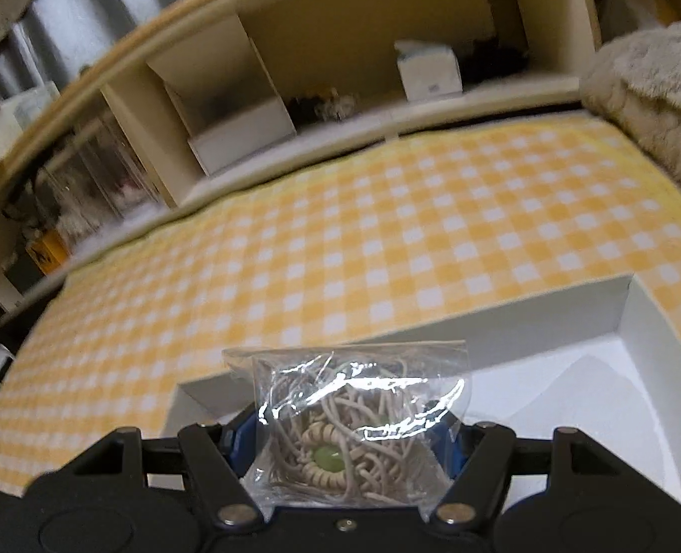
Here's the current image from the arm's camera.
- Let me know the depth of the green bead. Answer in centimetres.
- I'd estimate 11.3 cm.
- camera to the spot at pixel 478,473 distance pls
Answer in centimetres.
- I'd estimate 6.4 cm.
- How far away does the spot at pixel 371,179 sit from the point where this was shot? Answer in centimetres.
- Approximately 42.7 cm.
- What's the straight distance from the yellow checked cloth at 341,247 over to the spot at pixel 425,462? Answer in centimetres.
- Roughly 26.7 cm.
